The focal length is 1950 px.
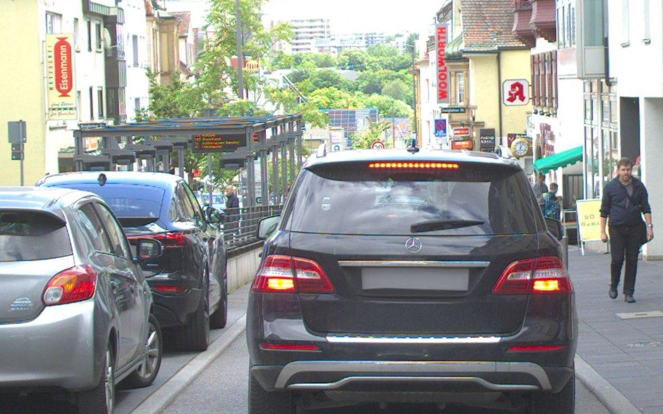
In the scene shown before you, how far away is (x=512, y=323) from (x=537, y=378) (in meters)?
0.34

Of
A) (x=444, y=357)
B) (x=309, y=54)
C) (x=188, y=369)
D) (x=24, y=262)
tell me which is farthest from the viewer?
(x=309, y=54)

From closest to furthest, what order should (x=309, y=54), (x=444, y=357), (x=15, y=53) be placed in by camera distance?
(x=444, y=357) < (x=309, y=54) < (x=15, y=53)

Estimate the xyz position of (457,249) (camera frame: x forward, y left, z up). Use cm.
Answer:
(1068, -69, -23)

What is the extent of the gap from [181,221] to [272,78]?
119 ft

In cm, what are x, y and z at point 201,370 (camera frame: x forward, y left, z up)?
(1591, 105, -132)

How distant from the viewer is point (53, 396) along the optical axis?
1196 centimetres

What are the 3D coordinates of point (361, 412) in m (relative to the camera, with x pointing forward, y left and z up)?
(11.39, -0.17, -1.20)

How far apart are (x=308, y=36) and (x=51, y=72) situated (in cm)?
1684

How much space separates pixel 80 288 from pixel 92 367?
480mm

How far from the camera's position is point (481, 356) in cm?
1046

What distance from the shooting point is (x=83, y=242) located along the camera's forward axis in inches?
462

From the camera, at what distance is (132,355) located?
12337mm

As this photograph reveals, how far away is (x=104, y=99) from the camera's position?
257 feet

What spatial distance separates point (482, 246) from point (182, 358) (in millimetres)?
6932

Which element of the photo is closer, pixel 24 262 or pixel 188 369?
pixel 24 262

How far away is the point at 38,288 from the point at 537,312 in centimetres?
302

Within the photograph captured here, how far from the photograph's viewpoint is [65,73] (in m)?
68.2

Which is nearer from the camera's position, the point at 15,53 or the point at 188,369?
the point at 188,369

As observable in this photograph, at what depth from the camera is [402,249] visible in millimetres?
10612

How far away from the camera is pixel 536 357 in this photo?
415 inches

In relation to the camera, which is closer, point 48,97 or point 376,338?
point 376,338

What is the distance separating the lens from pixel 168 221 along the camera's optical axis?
1698cm
